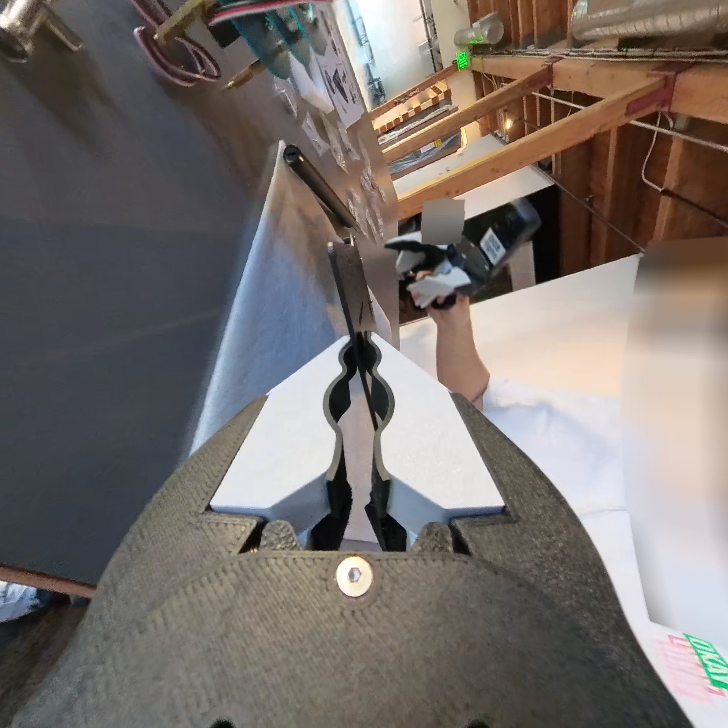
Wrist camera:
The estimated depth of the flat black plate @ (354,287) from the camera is 12.7 centimeters.
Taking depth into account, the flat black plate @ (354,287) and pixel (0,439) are 11.5 centimeters apart.
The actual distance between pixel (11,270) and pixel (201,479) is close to 8.7 centimeters.
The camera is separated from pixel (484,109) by 398.9 centimeters.
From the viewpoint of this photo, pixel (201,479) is 7.0 centimeters away.
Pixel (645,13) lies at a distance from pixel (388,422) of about 355.7 centimeters.
